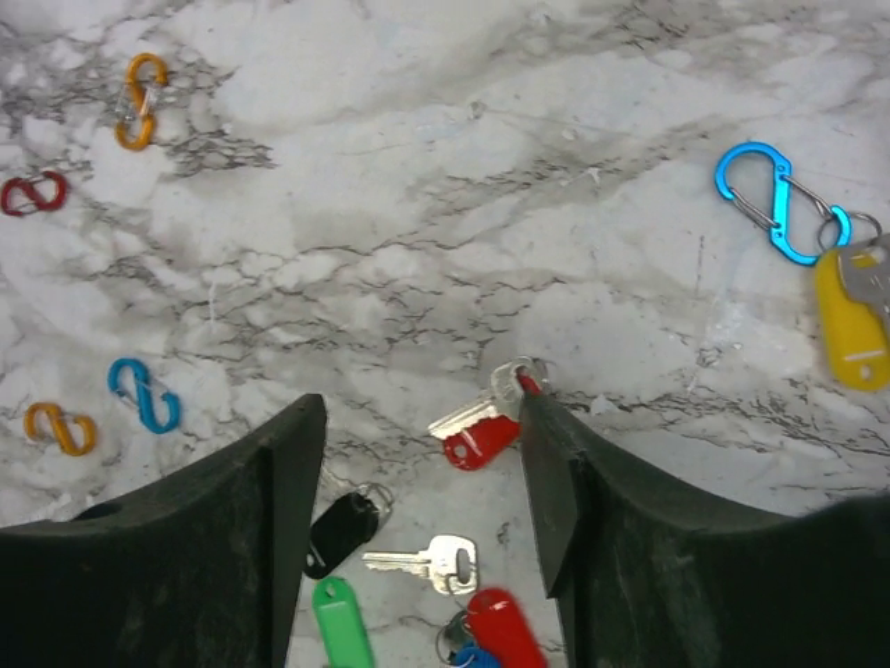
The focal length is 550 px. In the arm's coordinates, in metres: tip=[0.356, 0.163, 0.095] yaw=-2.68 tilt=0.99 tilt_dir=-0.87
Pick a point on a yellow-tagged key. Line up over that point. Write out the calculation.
Yellow-tagged key: pixel (854, 337)
Spot straight below the gripper: (494, 394)
Offset right in the picture ≈ 0.125 m
Offset up in the picture ≈ 0.019 m
Picture right, in the arm's axes = (cos(yaw), sin(yaw)) = (cos(-2.68), sin(-2.68)) = (-0.895, -0.445)
Picture up, in the arm's axes = (-sin(yaw), cos(yaw)) = (0.445, -0.895)
Move = offset right × picture right + offset up × picture up = 0.125 × (-0.895, -0.445) + 0.019 × (0.445, -0.895) = (-0.103, -0.073) m
Goal = tip + move = (0.356, 0.163) + (-0.103, -0.073) = (0.253, 0.090) m
Distance to move = √((-0.103)² + (-0.073)²) = 0.126 m
Lined up before moving (within 0.02 m)? 0.126 ≥ 0.02, so no
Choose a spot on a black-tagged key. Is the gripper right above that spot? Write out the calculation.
Black-tagged key: pixel (353, 518)
Spot straight below the gripper: (494, 394)
Offset right in the picture ≈ -0.064 m
Offset up in the picture ≈ -0.054 m
Picture right, in the arm's axes = (cos(yaw), sin(yaw)) = (cos(-2.68), sin(-2.68)) = (-0.895, -0.445)
Picture up, in the arm's axes = (-sin(yaw), cos(yaw)) = (0.445, -0.895)
Move = offset right × picture right + offset up × picture up = -0.064 × (-0.895, -0.445) + (-0.054) × (0.445, -0.895) = (0.033, 0.077) m
Goal = tip + move = (0.356, 0.163) + (0.033, 0.077) = (0.389, 0.240) m
Distance to move = √(0.033² + 0.077²) = 0.084 m
Lined up (within 0.02 m)? 0.084 ≥ 0.02, so no
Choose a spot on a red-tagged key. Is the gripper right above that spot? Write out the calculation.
Red-tagged key: pixel (495, 619)
Spot straight below the gripper: (494, 394)
Offset right in the picture ≈ -0.002 m
Offset up in the picture ≈ -0.091 m
Picture right, in the arm's axes = (cos(yaw), sin(yaw)) = (cos(-2.68), sin(-2.68)) = (-0.895, -0.445)
Picture up, in the arm's axes = (-sin(yaw), cos(yaw)) = (0.445, -0.895)
Move = offset right × picture right + offset up × picture up = -0.002 × (-0.895, -0.445) + (-0.091) × (0.445, -0.895) = (-0.039, 0.082) m
Goal = tip + move = (0.356, 0.163) + (-0.039, 0.082) = (0.317, 0.245) m
Distance to move = √((-0.039)² + 0.082²) = 0.091 m
Lined up (within 0.02 m)? 0.091 ≥ 0.02, so no
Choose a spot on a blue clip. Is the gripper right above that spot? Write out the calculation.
Blue clip: pixel (776, 226)
Spot straight below the gripper: (494, 394)
Offset right in the picture ≈ 0.105 m
Offset up in the picture ≈ 0.060 m
Picture right, in the arm's axes = (cos(yaw), sin(yaw)) = (cos(-2.68), sin(-2.68)) = (-0.895, -0.445)
Picture up, in the arm's axes = (-sin(yaw), cos(yaw)) = (0.445, -0.895)
Move = offset right × picture right + offset up × picture up = 0.105 × (-0.895, -0.445) + 0.060 × (0.445, -0.895) = (-0.067, -0.100) m
Goal = tip + move = (0.356, 0.163) + (-0.067, -0.100) = (0.289, 0.063) m
Distance to move = √((-0.067)² + (-0.100)²) = 0.120 m
Lined up (within 0.02 m)? 0.120 ≥ 0.02, so no
